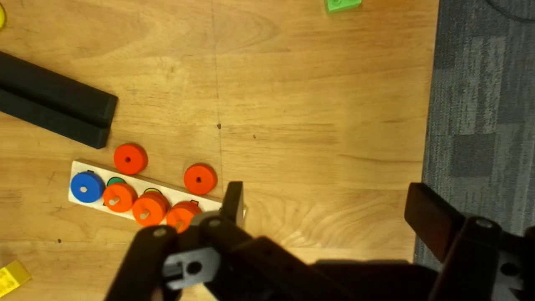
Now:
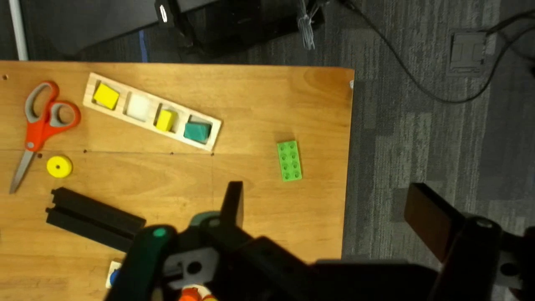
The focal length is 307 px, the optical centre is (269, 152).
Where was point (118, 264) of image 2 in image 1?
[83, 166]
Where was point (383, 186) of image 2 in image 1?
[440, 132]
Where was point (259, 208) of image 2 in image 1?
[289, 70]
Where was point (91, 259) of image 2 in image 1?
[47, 162]
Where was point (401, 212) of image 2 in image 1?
[463, 164]
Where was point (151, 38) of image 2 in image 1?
out of view
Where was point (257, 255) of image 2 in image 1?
on the gripper
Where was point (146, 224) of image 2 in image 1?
[119, 104]
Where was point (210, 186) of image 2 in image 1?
[210, 35]
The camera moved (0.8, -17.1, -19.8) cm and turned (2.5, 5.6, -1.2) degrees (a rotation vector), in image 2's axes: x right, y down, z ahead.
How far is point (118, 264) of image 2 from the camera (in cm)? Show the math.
Same point in image 1: (83, 166)
Lens distortion: small
Corrected for the turn = (83, 166) rotated by (-2.5, -5.6, 1.2) degrees = (38, 176)
Shift in y = 176 - 264 = -88 px
Pixels from centre = 176 - 152 = 24 px
Depth = (focal length × move down - pixels from centre × move ahead) / shift = (307 × (-17.1) - 24 × (-19.8)) / (-88) = (-5249.7 - (-475.2)) / (-88) = -4774.5 / (-88) = 54.3 cm
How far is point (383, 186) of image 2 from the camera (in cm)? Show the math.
Same point in image 1: (440, 132)
Lens distortion: small
Corrected for the turn = (440, 132) rotated by (-2.5, -5.6, 1.2) degrees = (403, 149)
Shift in y = 149 - 186 = -37 px
Pixels from centre = 149 - 152 = -3 px
Depth = (focal length × move down - pixels from centre × move ahead) / shift = (307 × (-17.1) - (-3) × (-19.8)) / (-37) = (-5249.7 - 59.4) / (-37) = -5309.1 / (-37) = 143.5 cm
